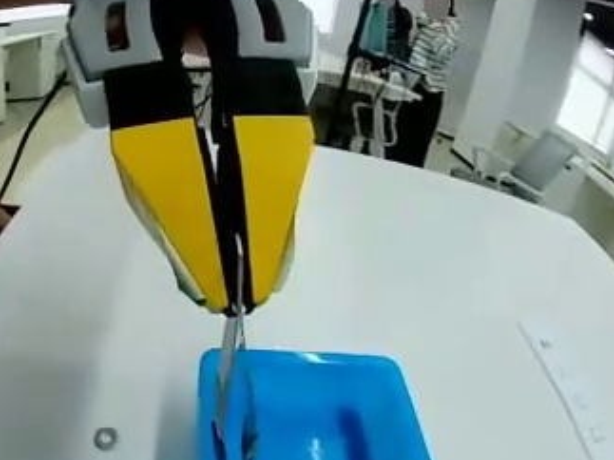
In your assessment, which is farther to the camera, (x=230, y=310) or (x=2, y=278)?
(x=2, y=278)

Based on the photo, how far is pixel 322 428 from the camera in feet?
0.784

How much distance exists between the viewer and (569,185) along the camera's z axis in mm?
2623

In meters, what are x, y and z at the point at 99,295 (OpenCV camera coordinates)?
(-0.167, 0.049, 0.292)

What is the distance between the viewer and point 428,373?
313 millimetres

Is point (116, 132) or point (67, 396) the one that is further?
point (67, 396)

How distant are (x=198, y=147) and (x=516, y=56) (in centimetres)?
427.0

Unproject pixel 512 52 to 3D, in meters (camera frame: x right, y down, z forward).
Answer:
(2.075, -1.861, 3.373)

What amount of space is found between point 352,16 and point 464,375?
4287mm

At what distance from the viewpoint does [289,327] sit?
318mm

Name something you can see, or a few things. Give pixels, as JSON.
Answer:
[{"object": "tweezers", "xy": [227, 375]}]

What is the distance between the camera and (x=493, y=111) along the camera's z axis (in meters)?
3.674

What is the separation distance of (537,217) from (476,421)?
2.303ft

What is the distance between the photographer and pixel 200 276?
86 millimetres

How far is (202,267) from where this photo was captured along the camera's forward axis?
8.6cm

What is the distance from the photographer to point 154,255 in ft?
1.164

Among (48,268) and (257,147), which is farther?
(48,268)

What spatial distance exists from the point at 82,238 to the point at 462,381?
0.380 meters
